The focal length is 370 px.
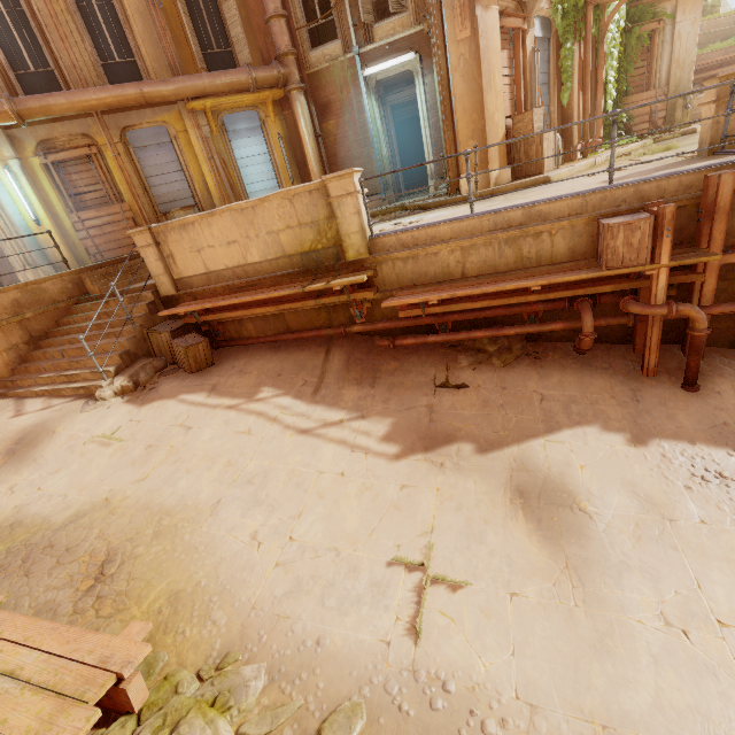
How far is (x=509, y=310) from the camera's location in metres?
6.51

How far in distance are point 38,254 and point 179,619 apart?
12549mm

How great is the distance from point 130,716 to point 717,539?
224 inches

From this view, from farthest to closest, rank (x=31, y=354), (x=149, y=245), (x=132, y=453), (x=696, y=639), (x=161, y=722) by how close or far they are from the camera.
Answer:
(x=31, y=354) → (x=149, y=245) → (x=132, y=453) → (x=696, y=639) → (x=161, y=722)

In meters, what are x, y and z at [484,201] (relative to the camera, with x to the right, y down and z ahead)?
(2.61, -3.71, 8.23)

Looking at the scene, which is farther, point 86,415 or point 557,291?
point 86,415

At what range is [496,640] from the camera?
10.7ft

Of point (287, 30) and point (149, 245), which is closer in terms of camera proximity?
point (149, 245)

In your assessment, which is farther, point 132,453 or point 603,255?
point 132,453

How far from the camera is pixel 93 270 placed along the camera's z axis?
979cm

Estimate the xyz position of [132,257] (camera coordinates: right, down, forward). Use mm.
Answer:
(-6785, -3169, 10617)

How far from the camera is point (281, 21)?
1111cm

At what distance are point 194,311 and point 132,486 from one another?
13.3 ft

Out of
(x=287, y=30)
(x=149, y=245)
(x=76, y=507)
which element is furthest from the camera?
(x=287, y=30)

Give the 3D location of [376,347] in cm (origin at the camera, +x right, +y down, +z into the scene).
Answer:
(17, -41, 744)

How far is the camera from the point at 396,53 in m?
11.1

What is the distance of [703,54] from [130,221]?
27585 mm

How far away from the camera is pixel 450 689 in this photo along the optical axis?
296 centimetres

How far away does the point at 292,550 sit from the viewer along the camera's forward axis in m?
4.27

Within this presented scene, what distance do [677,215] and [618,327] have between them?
182 centimetres

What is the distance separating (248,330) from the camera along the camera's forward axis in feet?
27.7

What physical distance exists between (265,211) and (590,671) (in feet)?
25.8

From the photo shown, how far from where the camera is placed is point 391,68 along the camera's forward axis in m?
11.7
